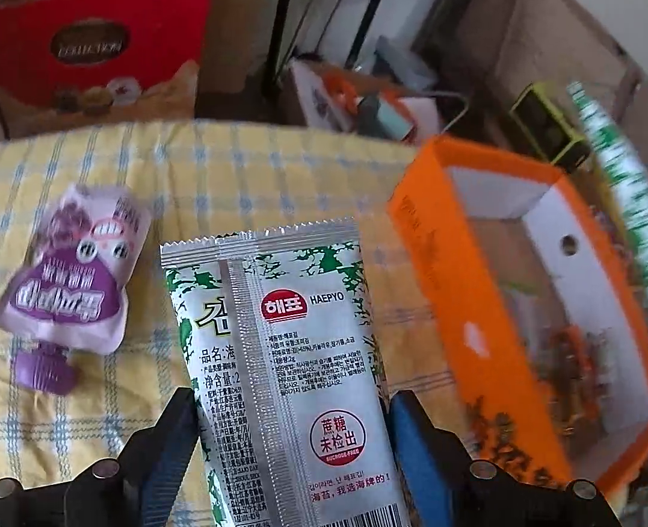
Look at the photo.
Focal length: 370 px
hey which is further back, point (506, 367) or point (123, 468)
I'd go with point (506, 367).
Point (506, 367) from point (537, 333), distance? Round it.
The distance is about 10 cm.
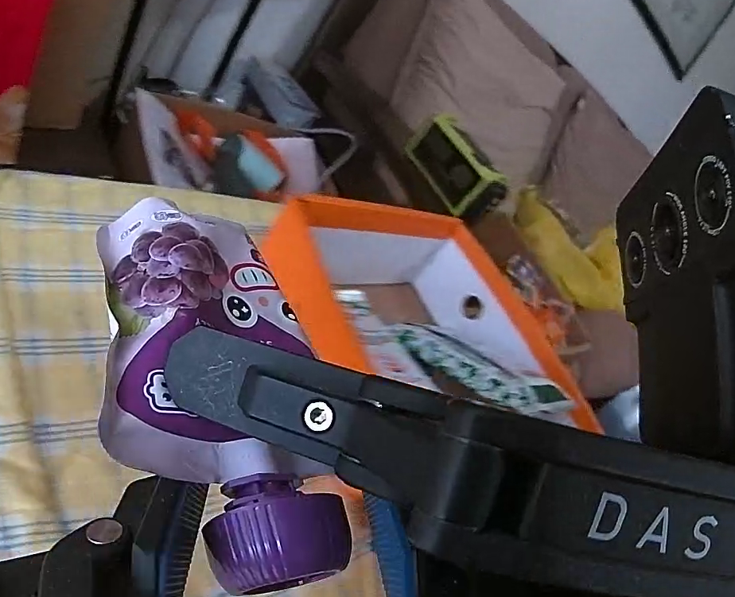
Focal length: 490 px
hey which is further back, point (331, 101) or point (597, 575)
I'd go with point (331, 101).
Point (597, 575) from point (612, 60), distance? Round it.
The distance is about 191 cm.
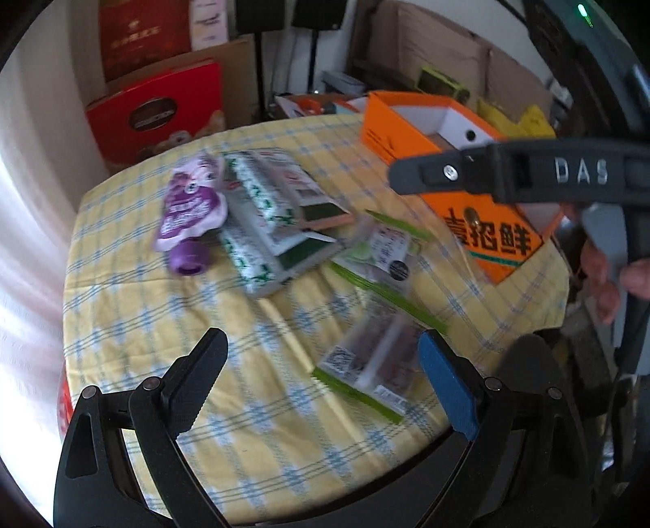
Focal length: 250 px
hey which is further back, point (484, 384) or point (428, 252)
I'd go with point (428, 252).
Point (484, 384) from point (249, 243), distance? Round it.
The distance is about 17 cm.
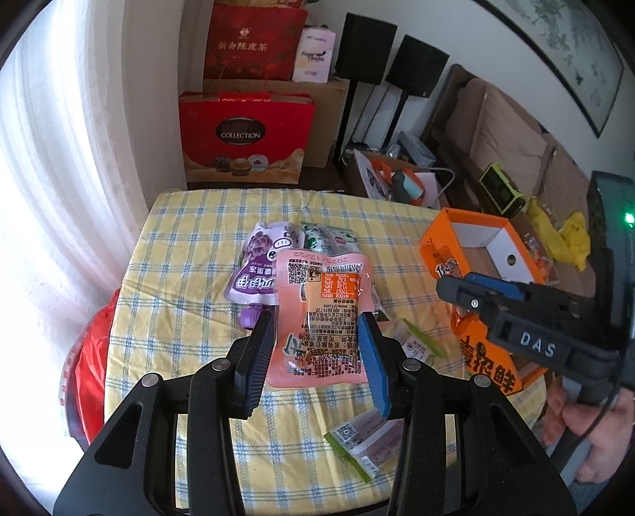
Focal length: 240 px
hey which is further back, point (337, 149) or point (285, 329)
I'd go with point (337, 149).
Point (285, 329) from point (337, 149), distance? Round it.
The distance is about 90 cm.
